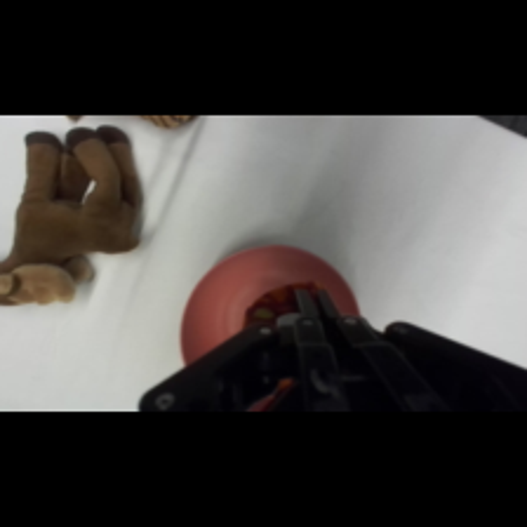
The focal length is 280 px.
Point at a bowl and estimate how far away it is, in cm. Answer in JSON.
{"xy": [224, 307], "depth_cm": 31.4}
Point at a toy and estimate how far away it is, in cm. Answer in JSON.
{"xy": [71, 217], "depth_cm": 25.9}
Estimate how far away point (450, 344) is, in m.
0.107
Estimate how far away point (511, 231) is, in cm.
32.7
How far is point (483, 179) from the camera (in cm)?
32.0
